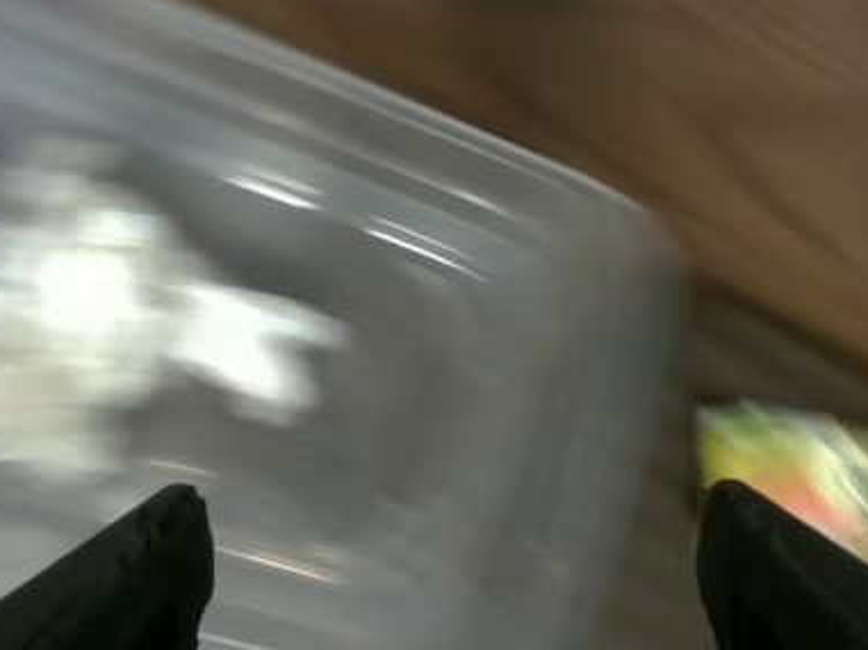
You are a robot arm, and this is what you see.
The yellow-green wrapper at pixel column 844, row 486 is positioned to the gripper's right.
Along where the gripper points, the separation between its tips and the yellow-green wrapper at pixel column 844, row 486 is 14.3 cm.
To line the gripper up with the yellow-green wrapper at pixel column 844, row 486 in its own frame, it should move 15.1 cm right and 12.8 cm down.
